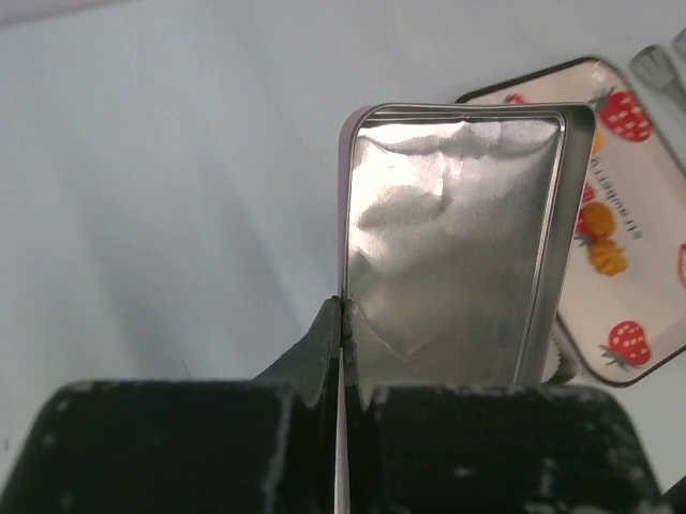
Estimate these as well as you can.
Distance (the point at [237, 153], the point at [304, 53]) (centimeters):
14.8
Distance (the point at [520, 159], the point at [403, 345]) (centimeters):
9.3
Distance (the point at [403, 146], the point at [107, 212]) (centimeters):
32.8
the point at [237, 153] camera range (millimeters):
418
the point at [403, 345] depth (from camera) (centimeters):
17.8
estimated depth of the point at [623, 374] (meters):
0.425
